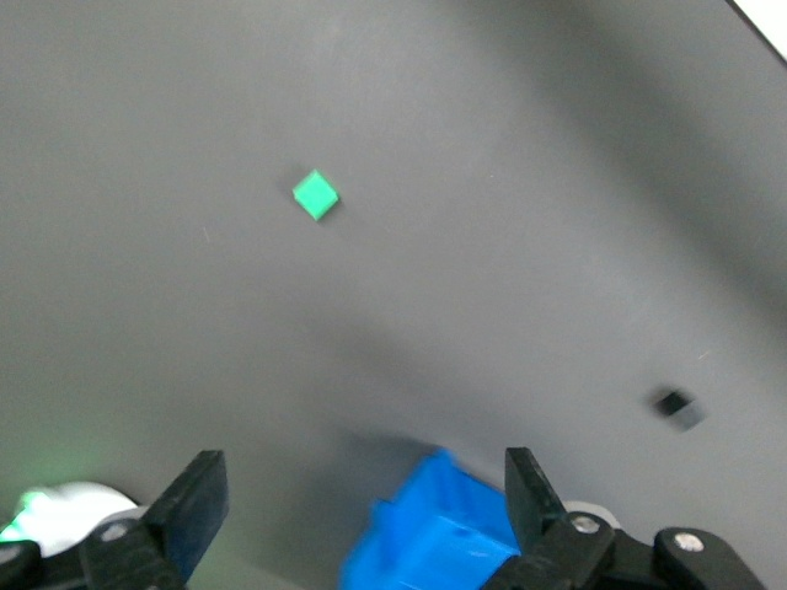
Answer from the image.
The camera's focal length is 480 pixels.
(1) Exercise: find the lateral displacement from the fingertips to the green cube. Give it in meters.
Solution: 0.083 m to the left.
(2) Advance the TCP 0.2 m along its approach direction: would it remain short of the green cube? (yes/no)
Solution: Yes.
